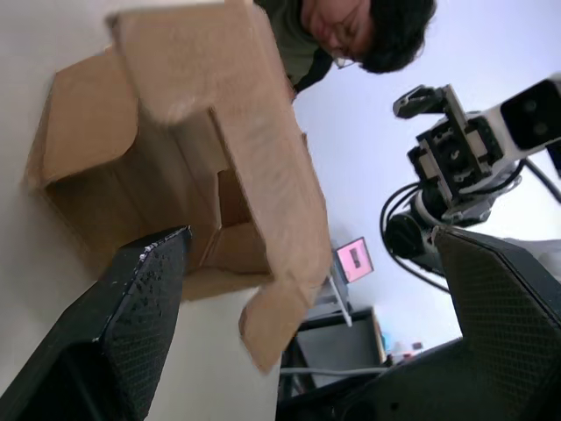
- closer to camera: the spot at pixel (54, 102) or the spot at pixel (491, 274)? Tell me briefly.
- Should be the spot at pixel (491, 274).
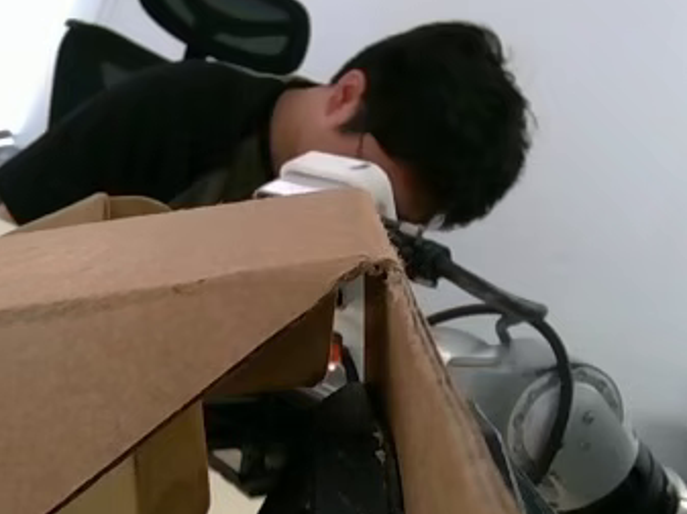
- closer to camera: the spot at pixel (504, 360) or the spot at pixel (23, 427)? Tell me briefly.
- Should be the spot at pixel (23, 427).
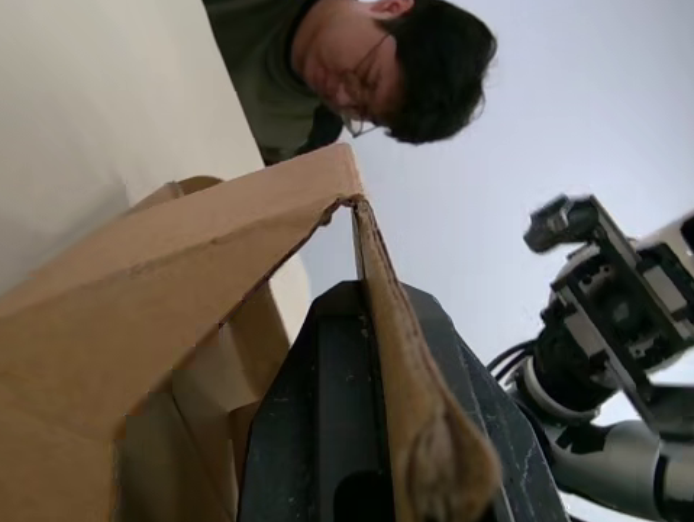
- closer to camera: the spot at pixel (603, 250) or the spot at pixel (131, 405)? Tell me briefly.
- Should be the spot at pixel (131, 405).
